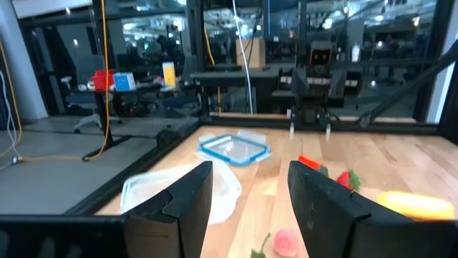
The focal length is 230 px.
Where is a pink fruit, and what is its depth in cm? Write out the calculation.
Pixel: (285, 240)
Edges: (273, 243), (297, 243)
Size in pixels = 297 - 273 = 24 px
Actual size ≈ 3.0 cm
Depth = focal length * actual size / size in pixels = 230 * 3.0 / 24 = 28.8 cm
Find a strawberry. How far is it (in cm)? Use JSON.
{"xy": [347, 179], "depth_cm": 41.5}
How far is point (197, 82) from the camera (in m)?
1.222
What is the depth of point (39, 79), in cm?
407.9
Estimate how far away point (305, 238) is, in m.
0.087
